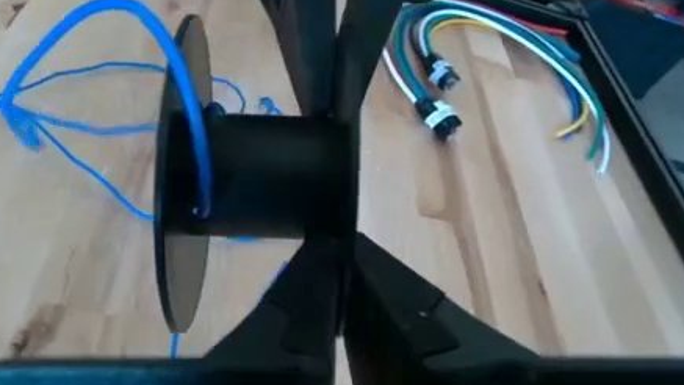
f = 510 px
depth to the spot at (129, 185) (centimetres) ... 28.9
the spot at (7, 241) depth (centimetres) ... 24.3
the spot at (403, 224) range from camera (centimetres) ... 34.6
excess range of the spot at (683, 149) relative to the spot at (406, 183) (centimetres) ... 180.4
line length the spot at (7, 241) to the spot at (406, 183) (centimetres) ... 25.5
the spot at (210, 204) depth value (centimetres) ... 11.7
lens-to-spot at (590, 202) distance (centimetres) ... 43.1
